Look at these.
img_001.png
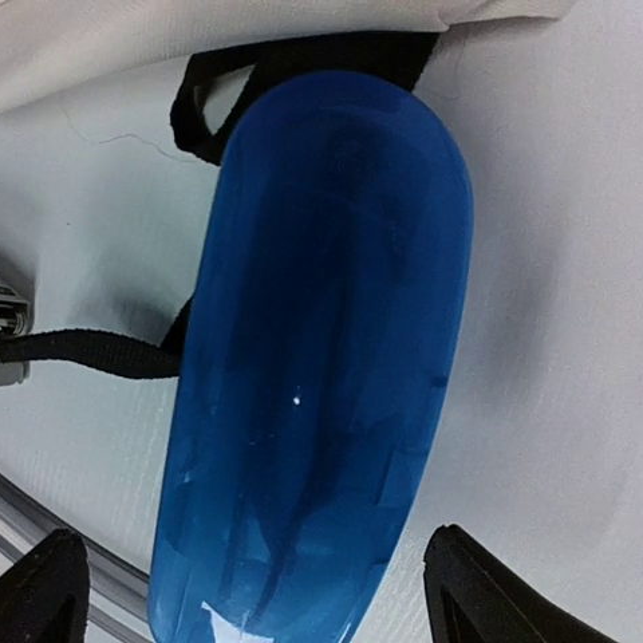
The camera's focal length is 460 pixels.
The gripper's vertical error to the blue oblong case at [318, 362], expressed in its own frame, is 4 centimeters up.
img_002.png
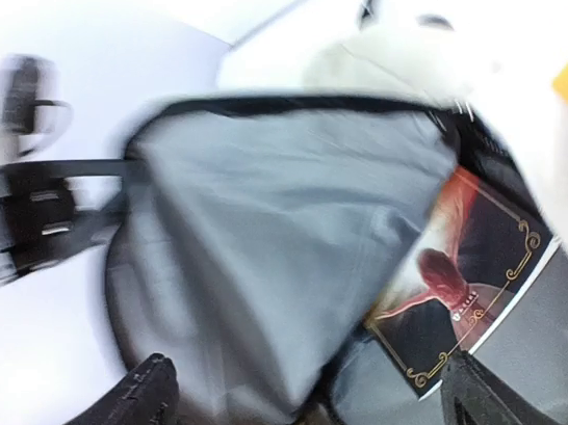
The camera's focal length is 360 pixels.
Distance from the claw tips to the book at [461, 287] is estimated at 18 centimeters.
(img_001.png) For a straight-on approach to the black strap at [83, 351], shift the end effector 5 centimeters to the left and 2 centimeters up.
